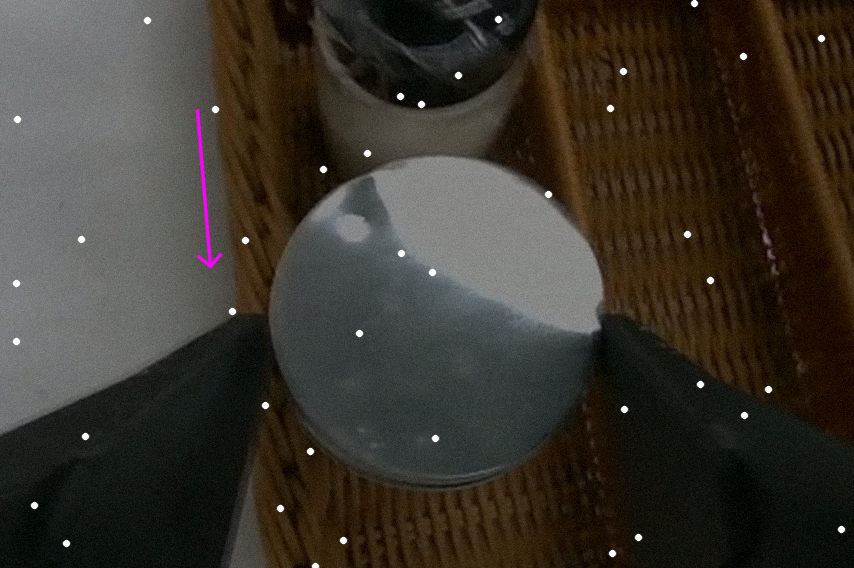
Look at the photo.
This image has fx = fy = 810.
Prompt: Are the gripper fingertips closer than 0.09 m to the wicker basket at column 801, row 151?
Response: No

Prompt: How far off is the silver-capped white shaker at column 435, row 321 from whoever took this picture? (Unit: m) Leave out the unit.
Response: 0.136

